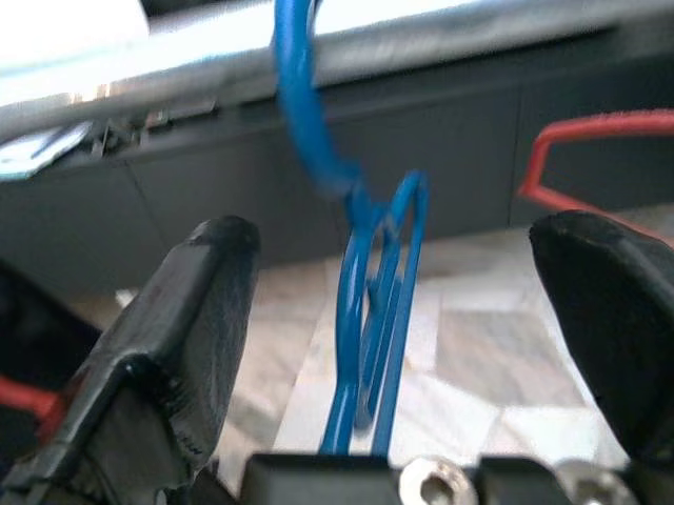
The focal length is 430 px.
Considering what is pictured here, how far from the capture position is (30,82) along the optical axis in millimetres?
83

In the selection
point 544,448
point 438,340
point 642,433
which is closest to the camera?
point 642,433

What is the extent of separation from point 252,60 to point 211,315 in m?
0.051

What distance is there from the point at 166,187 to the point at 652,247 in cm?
88.2

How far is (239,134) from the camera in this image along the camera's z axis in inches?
31.12

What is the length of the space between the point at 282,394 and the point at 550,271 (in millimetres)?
966

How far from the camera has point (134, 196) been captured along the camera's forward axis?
2.803 feet

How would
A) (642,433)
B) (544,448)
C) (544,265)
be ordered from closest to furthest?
(642,433) < (544,265) < (544,448)

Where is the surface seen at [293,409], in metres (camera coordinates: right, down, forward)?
(-0.104, 0.361, 0.947)

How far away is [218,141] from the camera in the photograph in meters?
0.797

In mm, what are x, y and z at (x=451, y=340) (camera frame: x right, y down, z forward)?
(265, 220, 1011)

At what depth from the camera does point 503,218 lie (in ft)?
3.059

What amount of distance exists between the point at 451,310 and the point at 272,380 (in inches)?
18.71

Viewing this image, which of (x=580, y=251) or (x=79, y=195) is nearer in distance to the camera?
(x=580, y=251)

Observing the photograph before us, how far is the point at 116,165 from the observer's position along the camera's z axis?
32.01 inches

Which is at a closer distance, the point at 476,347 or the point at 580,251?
the point at 580,251

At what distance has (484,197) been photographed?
890 mm

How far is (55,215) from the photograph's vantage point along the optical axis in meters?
0.870

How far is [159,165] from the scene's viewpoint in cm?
81.9

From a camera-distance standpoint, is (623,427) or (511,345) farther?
(511,345)

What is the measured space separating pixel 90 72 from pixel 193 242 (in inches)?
1.62

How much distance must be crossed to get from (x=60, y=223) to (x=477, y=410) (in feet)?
3.109

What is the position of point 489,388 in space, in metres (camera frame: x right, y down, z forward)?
(0.316, 0.298, 0.899)
